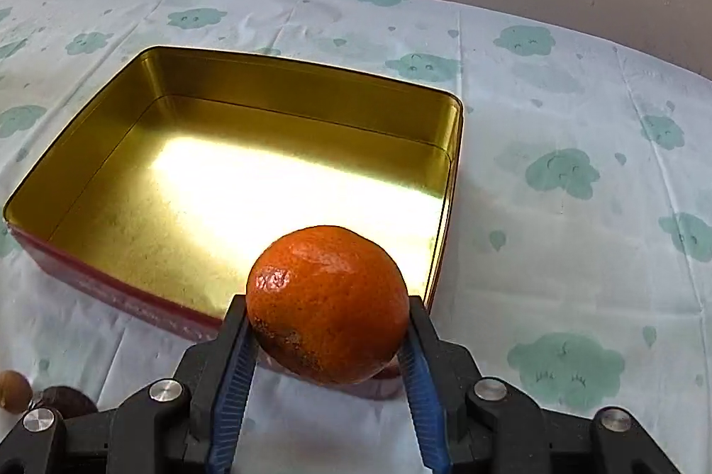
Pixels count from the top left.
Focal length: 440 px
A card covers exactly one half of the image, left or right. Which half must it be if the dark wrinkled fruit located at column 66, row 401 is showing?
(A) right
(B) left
A

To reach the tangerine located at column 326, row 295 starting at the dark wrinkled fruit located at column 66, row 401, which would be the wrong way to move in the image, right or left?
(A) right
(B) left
B

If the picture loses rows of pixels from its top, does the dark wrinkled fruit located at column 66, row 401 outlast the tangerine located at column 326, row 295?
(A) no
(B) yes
B

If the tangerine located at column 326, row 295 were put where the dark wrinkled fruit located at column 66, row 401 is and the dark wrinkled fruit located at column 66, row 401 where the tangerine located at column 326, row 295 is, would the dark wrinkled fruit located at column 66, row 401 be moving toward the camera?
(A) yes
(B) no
A

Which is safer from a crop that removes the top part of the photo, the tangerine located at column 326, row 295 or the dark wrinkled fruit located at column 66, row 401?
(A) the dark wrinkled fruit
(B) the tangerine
A

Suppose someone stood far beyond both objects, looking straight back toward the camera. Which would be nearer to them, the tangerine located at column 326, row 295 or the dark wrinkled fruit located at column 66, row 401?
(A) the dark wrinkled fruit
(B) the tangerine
A

